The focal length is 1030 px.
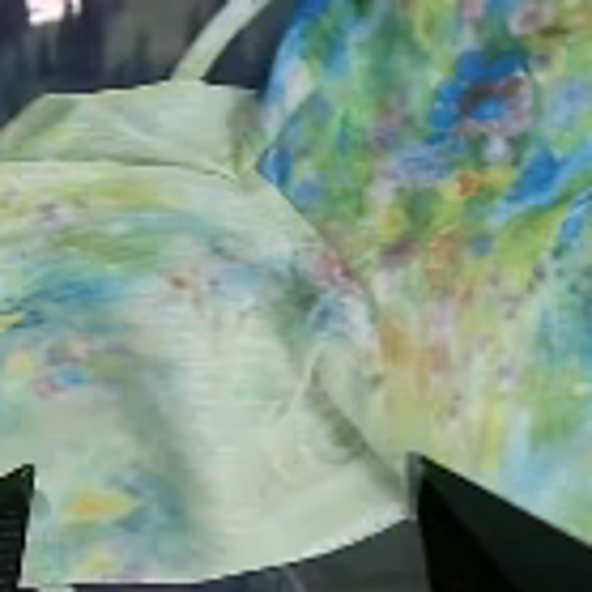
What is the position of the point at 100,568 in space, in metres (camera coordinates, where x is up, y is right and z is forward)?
(-0.080, -0.057, 0.294)

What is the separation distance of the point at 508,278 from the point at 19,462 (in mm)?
155

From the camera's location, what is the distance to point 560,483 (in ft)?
1.077

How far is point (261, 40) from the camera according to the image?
0.299m

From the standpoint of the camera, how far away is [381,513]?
32.0 centimetres

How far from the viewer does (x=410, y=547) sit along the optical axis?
32.5cm

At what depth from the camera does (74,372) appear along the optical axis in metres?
0.275

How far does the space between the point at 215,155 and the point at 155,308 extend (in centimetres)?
4.8

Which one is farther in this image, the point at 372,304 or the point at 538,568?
the point at 372,304

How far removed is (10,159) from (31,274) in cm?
3.2

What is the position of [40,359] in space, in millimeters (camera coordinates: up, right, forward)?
(-17, -69, 271)

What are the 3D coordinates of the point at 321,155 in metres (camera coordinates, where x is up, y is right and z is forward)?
(0.040, 0.007, 0.298)

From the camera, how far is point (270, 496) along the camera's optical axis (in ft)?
1.006

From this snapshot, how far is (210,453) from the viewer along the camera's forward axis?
29.6cm

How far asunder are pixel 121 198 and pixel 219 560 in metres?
0.114

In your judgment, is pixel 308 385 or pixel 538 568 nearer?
pixel 538 568

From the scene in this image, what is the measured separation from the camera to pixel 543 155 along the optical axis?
31.9 centimetres

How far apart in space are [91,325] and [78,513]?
2.28 inches

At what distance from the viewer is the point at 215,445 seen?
0.971 feet

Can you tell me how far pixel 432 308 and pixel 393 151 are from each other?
0.157 ft
